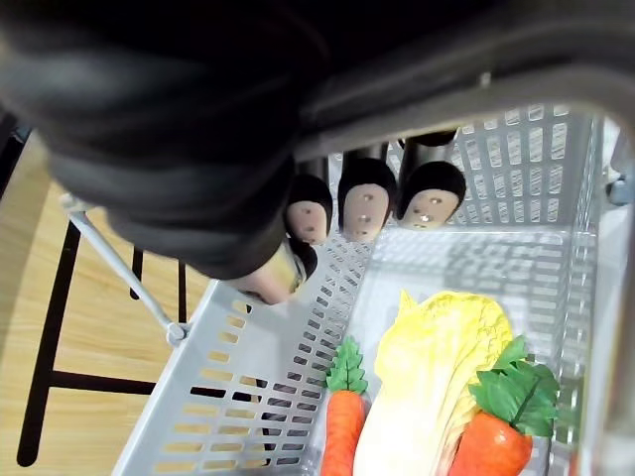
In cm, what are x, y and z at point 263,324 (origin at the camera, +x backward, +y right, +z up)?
(-23.8, -3.7, -6.0)

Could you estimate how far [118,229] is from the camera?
71 mm

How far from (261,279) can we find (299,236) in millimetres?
22

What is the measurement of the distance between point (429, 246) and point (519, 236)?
0.08 meters

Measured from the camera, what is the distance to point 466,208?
29.0cm

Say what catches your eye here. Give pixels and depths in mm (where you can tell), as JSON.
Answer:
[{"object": "basket handle", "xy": [466, 83], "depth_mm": 51}, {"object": "cabbage", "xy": [427, 388]}]

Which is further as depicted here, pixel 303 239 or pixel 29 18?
pixel 303 239

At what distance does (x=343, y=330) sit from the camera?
1.082 feet

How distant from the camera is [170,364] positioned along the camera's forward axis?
0.18 meters

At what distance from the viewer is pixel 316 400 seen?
297mm

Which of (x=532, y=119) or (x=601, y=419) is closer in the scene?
(x=601, y=419)

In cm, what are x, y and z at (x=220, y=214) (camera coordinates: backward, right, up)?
(-6.6, -1.9, 0.8)

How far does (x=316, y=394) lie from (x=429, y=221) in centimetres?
25.1

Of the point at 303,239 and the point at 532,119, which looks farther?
the point at 532,119

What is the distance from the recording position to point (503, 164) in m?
0.23

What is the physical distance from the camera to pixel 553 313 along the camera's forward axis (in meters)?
0.24

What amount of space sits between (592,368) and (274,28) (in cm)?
14.6

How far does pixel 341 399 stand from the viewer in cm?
26.7
